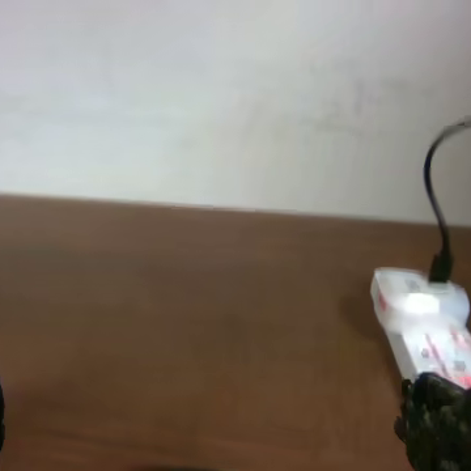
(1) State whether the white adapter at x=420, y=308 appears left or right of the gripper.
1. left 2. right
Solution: 2.
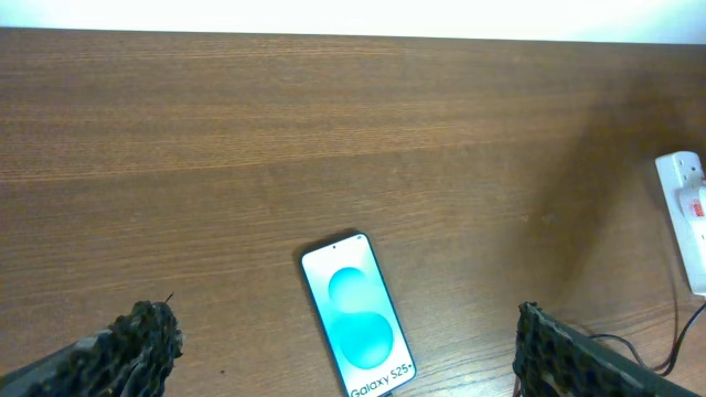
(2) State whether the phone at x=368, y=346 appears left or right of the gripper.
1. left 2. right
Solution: 2.
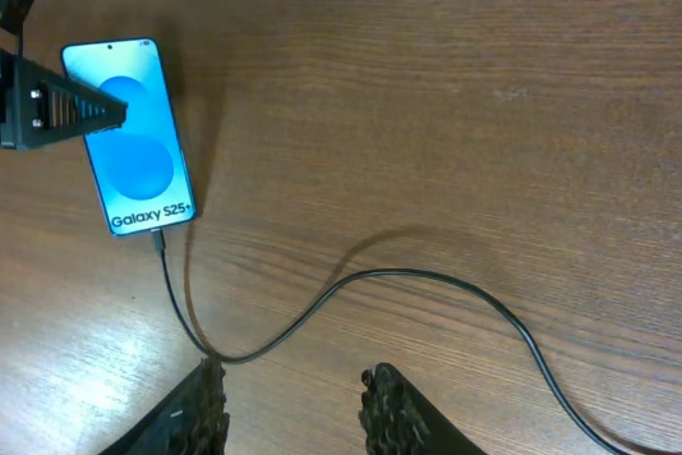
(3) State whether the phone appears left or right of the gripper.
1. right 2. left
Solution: 2.
